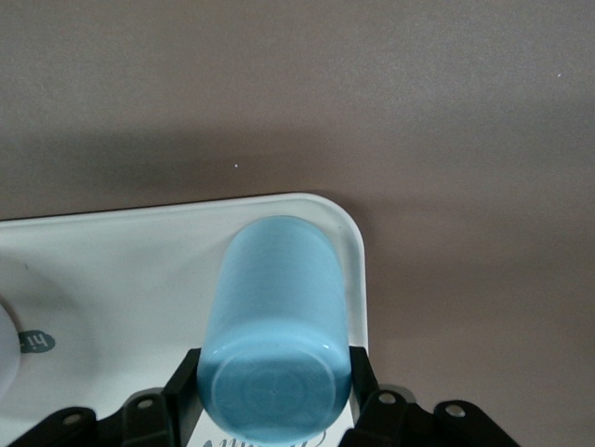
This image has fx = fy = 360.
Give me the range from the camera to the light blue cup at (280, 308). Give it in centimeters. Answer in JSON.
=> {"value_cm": 13.1}
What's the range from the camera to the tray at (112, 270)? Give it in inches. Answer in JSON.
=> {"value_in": 8.0}
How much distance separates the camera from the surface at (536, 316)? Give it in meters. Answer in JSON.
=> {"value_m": 0.218}
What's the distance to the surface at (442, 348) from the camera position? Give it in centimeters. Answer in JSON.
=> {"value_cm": 22.5}
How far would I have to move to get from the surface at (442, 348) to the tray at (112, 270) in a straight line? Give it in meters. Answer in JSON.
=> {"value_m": 0.203}
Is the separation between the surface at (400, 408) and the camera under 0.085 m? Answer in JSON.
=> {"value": false}
